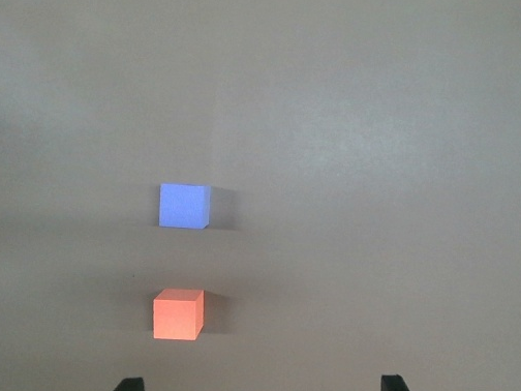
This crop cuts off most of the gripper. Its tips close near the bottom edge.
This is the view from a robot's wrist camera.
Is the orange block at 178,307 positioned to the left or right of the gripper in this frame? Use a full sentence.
To bring the tool in line with the orange block at 178,307, nudge it left.
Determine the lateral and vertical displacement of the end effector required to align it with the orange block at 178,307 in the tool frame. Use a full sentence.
To center the orange block at 178,307 on the tool axis, the gripper moves 0.148 meters to the left and 0.091 meters down.
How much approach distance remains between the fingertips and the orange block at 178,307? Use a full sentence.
Moving straight along its axis, the tool tip reaches the level of the orange block at 178,307 after 0.413 meters.
